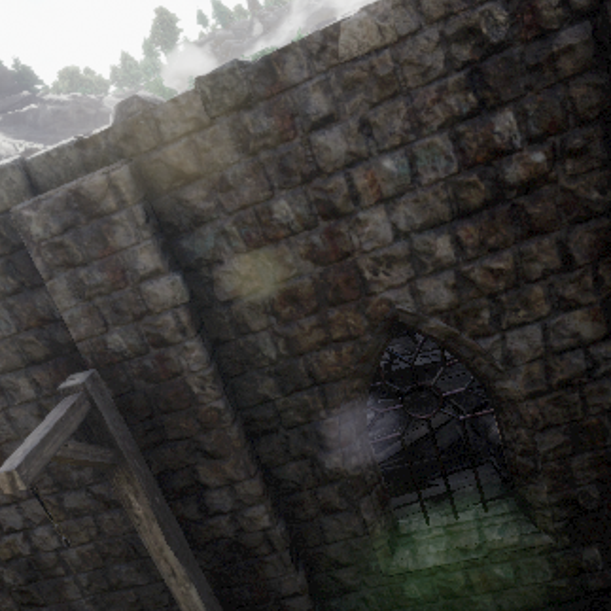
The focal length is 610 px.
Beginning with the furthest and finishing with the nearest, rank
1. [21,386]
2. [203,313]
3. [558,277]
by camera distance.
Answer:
[21,386], [203,313], [558,277]

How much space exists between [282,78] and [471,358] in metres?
3.32

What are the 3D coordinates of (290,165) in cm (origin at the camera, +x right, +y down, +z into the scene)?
(-14, -130, 580)

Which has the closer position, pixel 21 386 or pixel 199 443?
pixel 199 443

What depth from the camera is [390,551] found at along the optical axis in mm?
7314

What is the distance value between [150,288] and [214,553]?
133 inches

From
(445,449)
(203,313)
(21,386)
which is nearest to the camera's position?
(203,313)

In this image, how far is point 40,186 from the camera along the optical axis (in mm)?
6073

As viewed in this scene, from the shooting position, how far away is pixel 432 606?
7479mm

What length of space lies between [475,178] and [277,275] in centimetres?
212

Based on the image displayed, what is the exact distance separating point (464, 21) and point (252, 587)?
257 inches

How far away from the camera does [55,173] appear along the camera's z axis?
6.01 m

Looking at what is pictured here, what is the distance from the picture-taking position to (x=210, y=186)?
5.95 metres

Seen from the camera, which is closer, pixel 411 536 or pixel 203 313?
pixel 203 313

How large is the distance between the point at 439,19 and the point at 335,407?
3.90 m

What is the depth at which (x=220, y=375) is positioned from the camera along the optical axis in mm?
6557

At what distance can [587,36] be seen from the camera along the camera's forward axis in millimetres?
5202

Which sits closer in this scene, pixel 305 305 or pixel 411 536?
pixel 305 305

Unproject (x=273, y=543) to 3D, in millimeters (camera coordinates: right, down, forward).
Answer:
(-383, 2849, 7035)

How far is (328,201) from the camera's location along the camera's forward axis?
5.89 m

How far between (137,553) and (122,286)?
3789mm

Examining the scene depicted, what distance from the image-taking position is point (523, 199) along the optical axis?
570cm

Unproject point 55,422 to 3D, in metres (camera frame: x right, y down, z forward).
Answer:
(-2.09, 0.99, 5.00)
